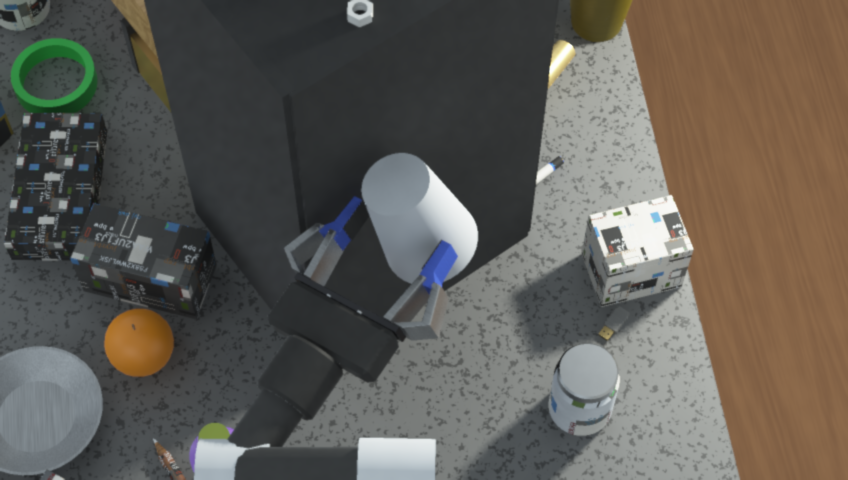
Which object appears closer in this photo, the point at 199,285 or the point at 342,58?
the point at 342,58

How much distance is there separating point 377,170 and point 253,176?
0.154 metres

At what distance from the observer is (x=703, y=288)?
281.9 cm

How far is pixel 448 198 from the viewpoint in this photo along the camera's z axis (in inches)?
55.25

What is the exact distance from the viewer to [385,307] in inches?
66.95

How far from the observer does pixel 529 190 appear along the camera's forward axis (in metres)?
1.709

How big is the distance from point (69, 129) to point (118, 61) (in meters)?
0.130

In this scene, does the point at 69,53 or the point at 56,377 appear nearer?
the point at 56,377

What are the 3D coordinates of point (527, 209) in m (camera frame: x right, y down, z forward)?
(0.110, -0.033, 1.745)

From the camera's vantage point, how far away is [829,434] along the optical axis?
2.692 meters

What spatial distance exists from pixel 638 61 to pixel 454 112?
1638 millimetres

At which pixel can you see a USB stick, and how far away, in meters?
(614,323), 1.743 meters

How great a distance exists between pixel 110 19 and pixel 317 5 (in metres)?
0.699

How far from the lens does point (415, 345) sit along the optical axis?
5.710 ft

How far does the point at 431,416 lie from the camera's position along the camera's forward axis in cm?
170.2

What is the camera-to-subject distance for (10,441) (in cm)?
168.3

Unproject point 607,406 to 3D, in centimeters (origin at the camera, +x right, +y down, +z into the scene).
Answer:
(18.4, 16.7, 163.7)

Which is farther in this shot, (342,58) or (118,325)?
(118,325)
